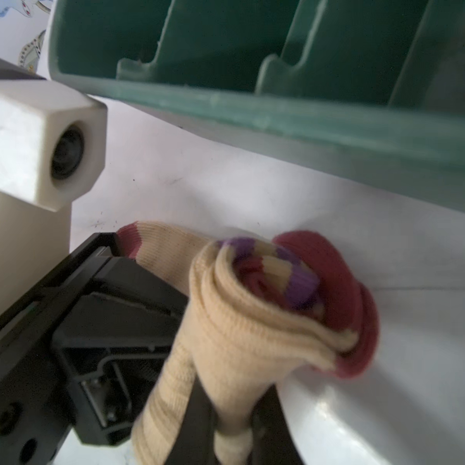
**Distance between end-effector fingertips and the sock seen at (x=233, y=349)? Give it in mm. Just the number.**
36

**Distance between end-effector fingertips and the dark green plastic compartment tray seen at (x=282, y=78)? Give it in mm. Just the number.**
89

